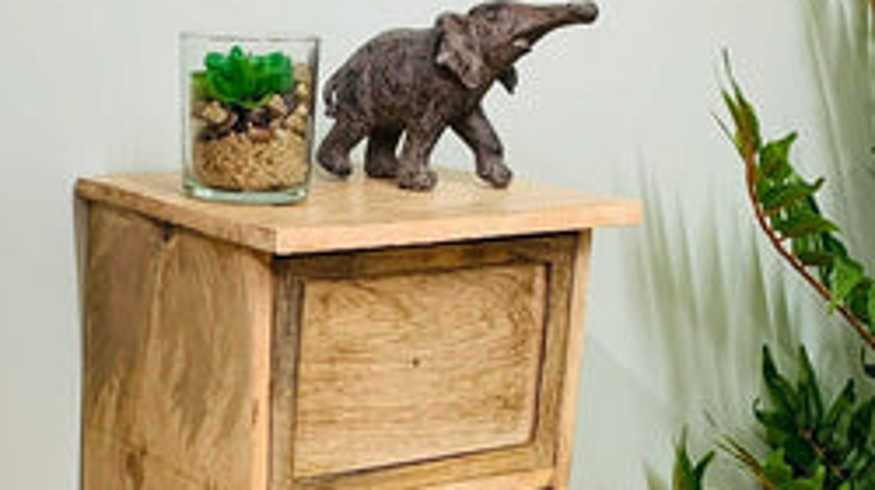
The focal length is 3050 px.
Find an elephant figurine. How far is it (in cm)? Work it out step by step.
Pixel: (435, 89)
Edge pixels: (320, 162), (593, 1)
Size in the image = sqrt((593 - 320)^2 + (162 - 1)^2) = 317 px
Actual size ≈ 18.1 cm
Depth = focal length * actual size / size in the image = 3050 * 18.1 / 317 = 174.1 cm
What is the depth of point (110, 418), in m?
1.839
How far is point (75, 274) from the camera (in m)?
1.840
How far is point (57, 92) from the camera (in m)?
1.799
